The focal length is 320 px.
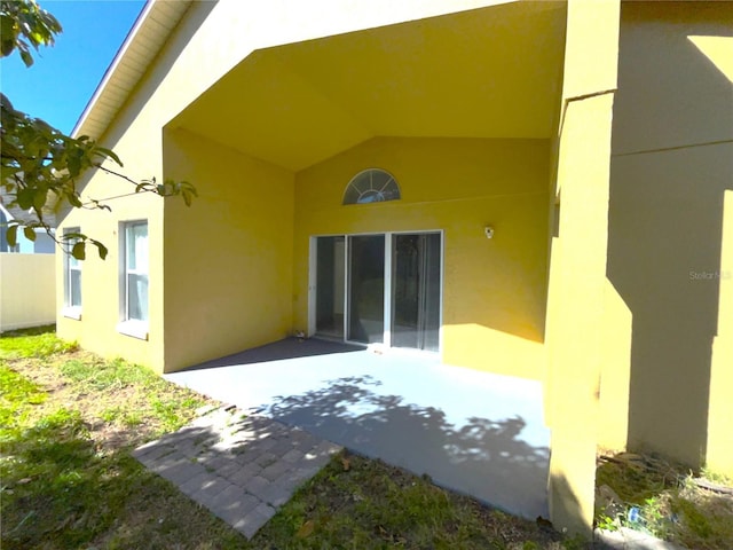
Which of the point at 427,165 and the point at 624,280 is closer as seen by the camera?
the point at 624,280

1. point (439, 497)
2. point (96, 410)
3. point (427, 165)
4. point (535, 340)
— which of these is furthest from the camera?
point (427, 165)

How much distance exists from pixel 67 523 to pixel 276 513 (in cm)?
153

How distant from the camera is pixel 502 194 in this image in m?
5.21

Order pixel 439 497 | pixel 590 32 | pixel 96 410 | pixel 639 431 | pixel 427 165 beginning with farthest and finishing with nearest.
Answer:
1. pixel 427 165
2. pixel 96 410
3. pixel 639 431
4. pixel 439 497
5. pixel 590 32

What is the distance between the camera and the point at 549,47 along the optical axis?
3.11 metres

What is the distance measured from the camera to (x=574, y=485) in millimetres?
2145

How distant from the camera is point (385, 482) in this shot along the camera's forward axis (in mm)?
2734

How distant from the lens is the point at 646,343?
306 cm

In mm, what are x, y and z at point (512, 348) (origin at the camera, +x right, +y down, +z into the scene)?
(2343, 1185, 5129)

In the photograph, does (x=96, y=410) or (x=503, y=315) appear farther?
(x=503, y=315)

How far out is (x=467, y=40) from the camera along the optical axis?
127 inches

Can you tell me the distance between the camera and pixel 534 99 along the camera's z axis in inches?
157

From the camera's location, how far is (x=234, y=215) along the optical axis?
612 centimetres

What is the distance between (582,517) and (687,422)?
171 centimetres

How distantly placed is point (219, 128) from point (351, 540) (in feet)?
19.4

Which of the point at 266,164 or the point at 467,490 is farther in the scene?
the point at 266,164

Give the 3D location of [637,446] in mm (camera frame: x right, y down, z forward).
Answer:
(2621, 1657, 3094)

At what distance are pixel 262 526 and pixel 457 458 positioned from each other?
69.8 inches

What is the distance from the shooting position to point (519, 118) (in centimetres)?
448

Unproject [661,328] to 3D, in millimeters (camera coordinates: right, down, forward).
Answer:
(2765, 499, 2998)

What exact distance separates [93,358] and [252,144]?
5233mm

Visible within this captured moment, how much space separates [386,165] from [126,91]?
16.1 ft
